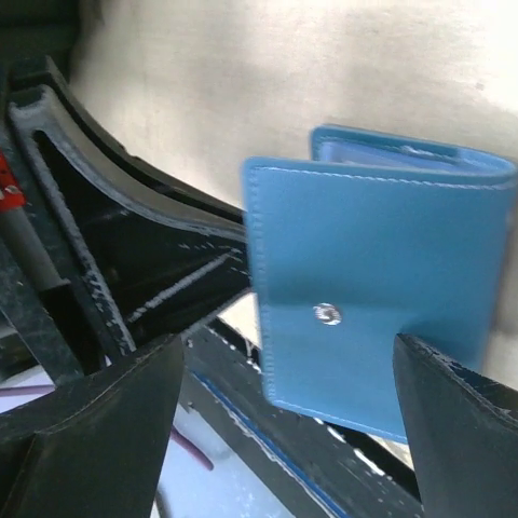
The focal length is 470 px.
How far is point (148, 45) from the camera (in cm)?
25.3
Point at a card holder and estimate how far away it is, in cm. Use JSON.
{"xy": [379, 218], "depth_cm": 13.0}
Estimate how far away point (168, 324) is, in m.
0.18
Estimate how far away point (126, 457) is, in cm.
9.8
